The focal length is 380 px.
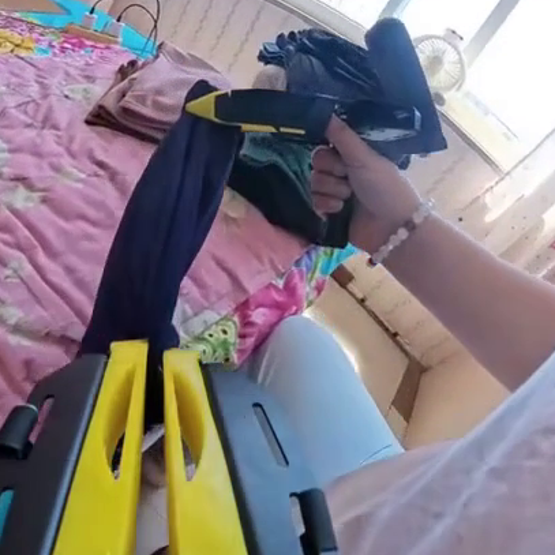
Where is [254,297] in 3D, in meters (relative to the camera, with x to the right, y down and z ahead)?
(-0.035, 0.031, 0.601)

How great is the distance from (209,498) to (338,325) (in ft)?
5.675

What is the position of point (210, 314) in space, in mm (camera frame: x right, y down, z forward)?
(-91, 50, 524)

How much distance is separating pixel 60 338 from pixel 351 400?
362 millimetres

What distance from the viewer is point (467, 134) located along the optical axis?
1470 mm

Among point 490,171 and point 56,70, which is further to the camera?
point 490,171

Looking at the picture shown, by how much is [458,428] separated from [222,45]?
76.50 inches

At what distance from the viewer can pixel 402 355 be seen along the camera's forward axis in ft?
6.306

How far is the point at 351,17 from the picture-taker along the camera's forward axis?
165.4 cm

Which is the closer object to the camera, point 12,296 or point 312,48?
point 12,296

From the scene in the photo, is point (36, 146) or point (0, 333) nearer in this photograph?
point (0, 333)

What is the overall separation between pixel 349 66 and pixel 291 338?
1.556ft

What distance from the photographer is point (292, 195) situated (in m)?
0.723

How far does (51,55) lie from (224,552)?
1185 millimetres

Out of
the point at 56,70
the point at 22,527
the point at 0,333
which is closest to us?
the point at 22,527

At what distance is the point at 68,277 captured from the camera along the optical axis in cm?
41.2

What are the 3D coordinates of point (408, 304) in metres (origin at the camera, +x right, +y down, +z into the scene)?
(0.641, 0.114, 1.863)

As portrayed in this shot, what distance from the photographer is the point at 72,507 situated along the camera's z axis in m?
0.056

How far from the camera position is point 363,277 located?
1.915m

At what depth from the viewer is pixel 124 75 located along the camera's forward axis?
86.0cm

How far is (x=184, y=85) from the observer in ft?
2.570

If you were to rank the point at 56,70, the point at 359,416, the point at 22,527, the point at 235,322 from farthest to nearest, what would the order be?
the point at 56,70 → the point at 235,322 → the point at 359,416 → the point at 22,527

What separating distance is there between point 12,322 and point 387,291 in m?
1.755
